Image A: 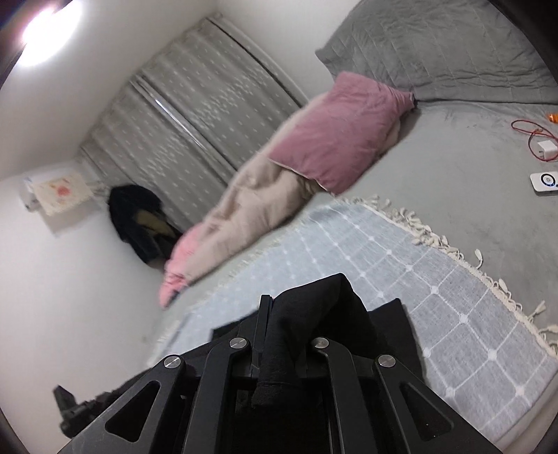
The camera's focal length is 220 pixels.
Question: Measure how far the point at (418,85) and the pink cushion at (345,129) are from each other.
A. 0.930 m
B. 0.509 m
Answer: B

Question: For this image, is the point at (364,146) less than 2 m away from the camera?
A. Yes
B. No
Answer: A

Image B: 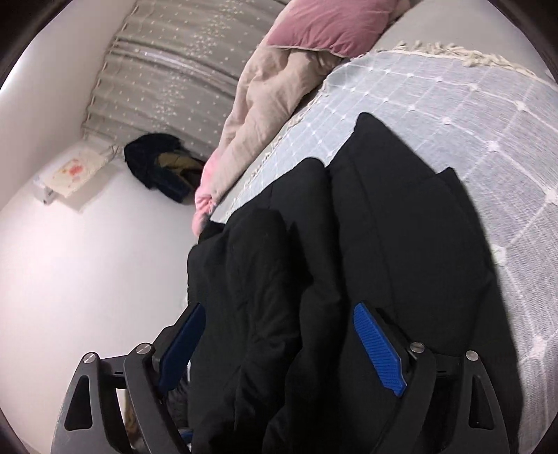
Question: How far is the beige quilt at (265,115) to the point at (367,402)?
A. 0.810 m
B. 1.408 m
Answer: A

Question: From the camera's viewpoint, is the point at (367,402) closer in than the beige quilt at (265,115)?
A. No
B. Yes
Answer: B

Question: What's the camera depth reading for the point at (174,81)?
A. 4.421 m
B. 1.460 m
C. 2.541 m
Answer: B

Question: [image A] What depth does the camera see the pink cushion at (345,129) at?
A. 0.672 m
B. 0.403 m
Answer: A

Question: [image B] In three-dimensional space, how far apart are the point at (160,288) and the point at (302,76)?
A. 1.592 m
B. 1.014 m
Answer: A

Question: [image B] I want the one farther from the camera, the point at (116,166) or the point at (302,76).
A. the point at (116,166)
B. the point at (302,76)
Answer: A

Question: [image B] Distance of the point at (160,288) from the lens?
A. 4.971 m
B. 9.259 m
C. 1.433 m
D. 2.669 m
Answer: C

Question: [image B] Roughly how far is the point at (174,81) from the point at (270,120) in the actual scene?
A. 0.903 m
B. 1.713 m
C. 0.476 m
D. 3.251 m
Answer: B

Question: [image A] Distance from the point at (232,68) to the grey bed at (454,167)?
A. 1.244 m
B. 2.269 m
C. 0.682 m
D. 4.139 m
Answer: B

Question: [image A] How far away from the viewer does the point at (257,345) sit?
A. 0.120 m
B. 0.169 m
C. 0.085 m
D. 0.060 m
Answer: C

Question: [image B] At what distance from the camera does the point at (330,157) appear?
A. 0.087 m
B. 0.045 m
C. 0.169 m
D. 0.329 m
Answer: D

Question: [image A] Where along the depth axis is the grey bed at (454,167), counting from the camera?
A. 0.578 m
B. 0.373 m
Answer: B

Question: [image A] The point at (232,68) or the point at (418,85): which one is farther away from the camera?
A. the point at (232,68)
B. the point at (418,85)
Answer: A

